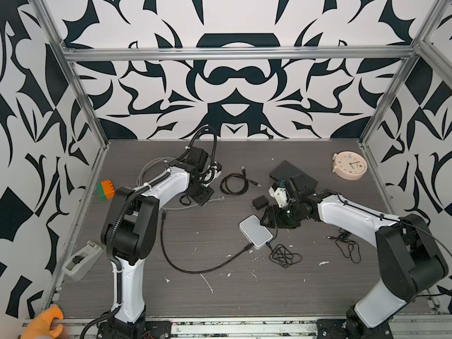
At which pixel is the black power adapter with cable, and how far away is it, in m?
(280, 253), 0.902 m
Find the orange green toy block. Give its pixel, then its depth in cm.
(106, 190), 104.0 cm
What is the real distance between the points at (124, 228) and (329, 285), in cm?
65.2
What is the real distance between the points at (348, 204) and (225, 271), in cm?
45.0
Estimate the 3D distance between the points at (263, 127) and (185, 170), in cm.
62.5
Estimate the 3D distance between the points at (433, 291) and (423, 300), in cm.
9.1
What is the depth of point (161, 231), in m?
0.95
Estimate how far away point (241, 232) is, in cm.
95.2
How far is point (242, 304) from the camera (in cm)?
81.4
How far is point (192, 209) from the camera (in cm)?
102.3
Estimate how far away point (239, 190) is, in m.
1.07
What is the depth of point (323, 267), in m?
0.89
